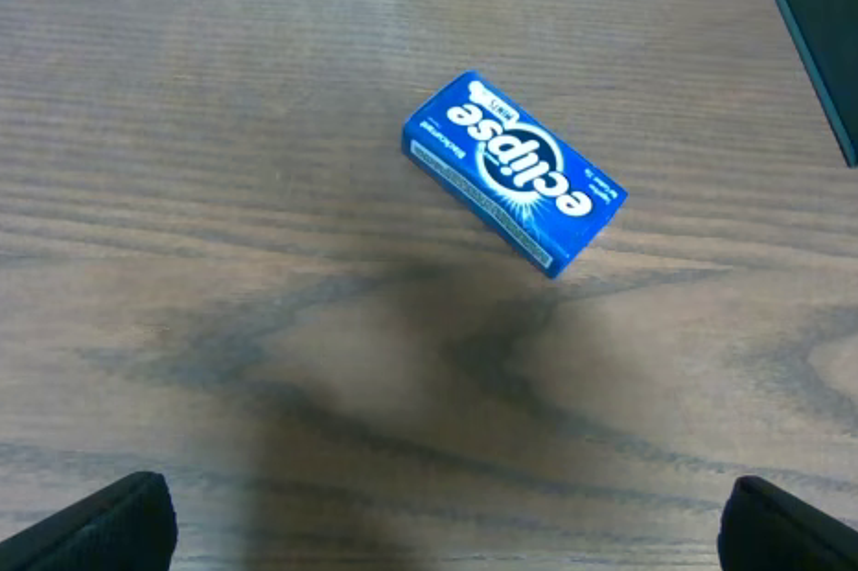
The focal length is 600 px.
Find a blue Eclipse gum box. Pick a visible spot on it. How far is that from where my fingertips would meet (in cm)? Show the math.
Where the fingertips would meet: pixel (436, 507), depth: about 9.5 cm
Blue Eclipse gum box: pixel (509, 168), depth: about 20.8 cm
Ahead = object depth - fingertip depth = 20.8 - 9.5 = 11.3 cm
Right of the fingertips: about 2.4 cm
Down from the fingertips: about -7.8 cm
Total distance = sqrt(ahead^2 + right^2 + down^2) = sqrt(11.3^2 + 2.4^2 + (-7.8)^2) = 13.9 cm
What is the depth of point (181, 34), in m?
0.25
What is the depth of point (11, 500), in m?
0.18
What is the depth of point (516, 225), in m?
0.20
